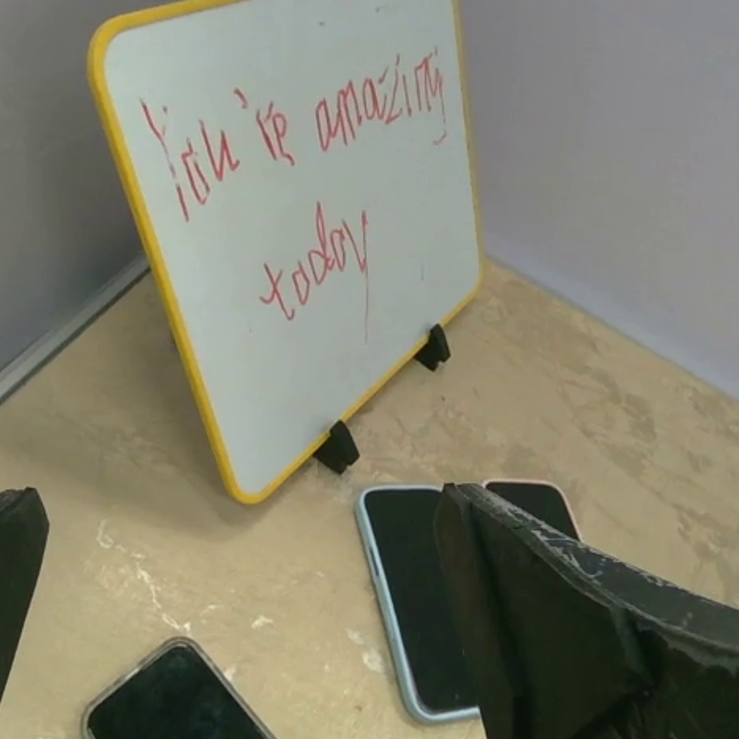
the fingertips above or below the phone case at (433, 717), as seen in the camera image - above
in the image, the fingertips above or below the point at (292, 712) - above
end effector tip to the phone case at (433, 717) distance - 307 millimeters
